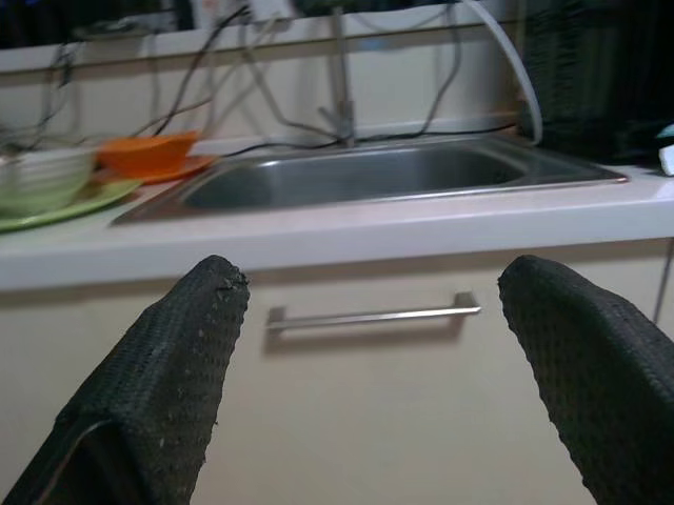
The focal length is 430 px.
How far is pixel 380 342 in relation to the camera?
1.386ft

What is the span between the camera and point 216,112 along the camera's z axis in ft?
2.813

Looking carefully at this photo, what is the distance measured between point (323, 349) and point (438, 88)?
2.045ft

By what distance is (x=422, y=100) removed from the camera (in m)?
0.841

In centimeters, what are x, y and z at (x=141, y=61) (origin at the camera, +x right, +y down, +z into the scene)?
(-37.9, -37.4, 81.6)

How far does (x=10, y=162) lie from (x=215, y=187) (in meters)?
0.286

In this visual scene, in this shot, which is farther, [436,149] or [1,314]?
[436,149]

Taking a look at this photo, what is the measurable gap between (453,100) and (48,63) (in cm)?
78.9

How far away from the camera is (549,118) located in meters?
0.611

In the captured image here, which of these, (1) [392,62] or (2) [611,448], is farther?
(1) [392,62]

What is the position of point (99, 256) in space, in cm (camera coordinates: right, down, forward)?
(-21.4, 0.2, 38.0)

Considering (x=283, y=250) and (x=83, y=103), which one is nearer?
(x=283, y=250)

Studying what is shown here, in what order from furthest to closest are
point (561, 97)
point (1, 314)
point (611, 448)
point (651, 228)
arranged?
point (561, 97), point (1, 314), point (651, 228), point (611, 448)

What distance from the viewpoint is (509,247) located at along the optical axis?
14.40 inches

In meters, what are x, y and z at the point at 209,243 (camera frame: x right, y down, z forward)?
(-0.113, -0.009, 0.374)

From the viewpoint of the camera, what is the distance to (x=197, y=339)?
7.5 centimetres

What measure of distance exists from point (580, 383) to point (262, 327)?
36.7 centimetres

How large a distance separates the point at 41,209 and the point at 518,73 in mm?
619

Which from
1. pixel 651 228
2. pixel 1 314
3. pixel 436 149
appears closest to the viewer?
pixel 651 228

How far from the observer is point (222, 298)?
8.9 centimetres

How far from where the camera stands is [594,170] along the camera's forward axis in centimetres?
45.6

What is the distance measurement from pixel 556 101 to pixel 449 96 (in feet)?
0.928

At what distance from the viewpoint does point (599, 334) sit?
0.069 meters
